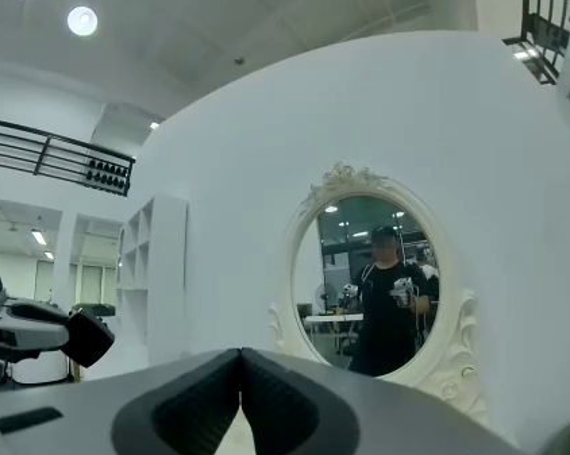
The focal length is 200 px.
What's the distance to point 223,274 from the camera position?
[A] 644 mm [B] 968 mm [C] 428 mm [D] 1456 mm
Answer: [B]
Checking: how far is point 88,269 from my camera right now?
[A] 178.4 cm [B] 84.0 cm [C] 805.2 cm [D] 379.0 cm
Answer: [D]
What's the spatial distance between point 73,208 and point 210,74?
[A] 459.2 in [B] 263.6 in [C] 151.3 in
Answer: [C]
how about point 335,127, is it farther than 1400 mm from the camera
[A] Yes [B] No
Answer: [B]
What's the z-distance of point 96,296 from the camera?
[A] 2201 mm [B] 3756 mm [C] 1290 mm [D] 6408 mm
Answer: [B]
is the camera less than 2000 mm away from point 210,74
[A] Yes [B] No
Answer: [B]
